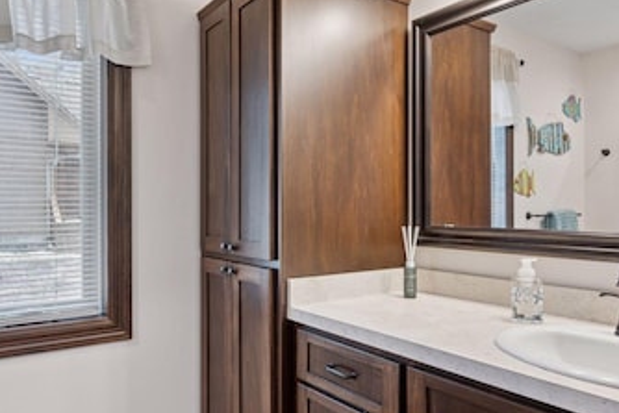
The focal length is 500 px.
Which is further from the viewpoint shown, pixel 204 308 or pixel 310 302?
pixel 204 308

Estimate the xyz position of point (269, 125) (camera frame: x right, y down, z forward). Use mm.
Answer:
(-136, -273, 1687)

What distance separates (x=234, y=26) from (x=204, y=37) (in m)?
0.31

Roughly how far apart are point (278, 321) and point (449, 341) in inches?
23.7

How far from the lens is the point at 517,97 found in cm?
177

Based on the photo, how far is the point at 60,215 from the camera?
1899 mm

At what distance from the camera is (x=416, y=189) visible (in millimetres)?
2028

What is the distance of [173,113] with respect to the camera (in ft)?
6.99

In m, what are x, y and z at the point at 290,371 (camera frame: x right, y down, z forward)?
(-0.07, 0.55, 1.67)

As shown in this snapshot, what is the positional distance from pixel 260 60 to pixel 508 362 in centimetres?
122

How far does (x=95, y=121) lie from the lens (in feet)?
6.48

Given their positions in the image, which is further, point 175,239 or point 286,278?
point 175,239

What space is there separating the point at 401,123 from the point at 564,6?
2.17 feet

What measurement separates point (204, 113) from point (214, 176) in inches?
11.5

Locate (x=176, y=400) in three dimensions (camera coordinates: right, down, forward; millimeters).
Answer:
(-570, 835, 2132)

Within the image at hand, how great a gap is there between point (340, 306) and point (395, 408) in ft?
1.48

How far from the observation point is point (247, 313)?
1.81 meters

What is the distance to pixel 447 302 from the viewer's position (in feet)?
5.89

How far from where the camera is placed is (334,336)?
152cm

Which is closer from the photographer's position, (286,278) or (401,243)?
(286,278)

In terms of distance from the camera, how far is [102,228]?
6.52 ft
